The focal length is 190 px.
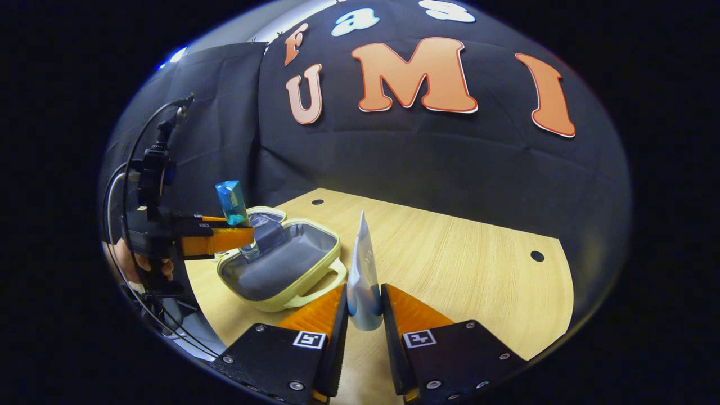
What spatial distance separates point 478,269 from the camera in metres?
0.36

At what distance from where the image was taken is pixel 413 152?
518 millimetres

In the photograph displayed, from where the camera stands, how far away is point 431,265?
402mm

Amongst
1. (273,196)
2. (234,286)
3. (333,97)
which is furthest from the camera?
(273,196)

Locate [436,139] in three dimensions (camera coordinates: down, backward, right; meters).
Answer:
(-0.262, -0.452, 0.221)

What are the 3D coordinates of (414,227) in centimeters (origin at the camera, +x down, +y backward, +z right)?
(2.5, -55.0, 17.2)

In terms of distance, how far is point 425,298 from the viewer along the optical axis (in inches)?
12.62

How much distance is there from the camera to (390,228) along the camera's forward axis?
562 mm

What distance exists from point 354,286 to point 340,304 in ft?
0.06

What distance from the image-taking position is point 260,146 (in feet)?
2.56

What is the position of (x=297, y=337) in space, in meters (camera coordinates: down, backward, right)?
(0.062, -0.066, -0.028)

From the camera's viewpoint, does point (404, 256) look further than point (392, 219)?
No

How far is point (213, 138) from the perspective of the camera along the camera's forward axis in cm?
62.8

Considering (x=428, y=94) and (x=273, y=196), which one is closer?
(x=428, y=94)

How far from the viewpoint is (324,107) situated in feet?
1.86

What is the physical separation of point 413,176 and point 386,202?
178 millimetres

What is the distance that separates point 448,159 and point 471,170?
7.6 cm

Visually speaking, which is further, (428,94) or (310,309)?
(428,94)

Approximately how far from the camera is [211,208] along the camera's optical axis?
81.8 centimetres

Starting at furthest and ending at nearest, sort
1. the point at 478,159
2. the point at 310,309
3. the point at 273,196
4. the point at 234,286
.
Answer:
the point at 273,196
the point at 478,159
the point at 234,286
the point at 310,309

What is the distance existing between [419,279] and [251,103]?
105.9 centimetres

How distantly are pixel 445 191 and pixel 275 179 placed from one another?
0.74 meters

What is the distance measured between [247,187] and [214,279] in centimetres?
60.2
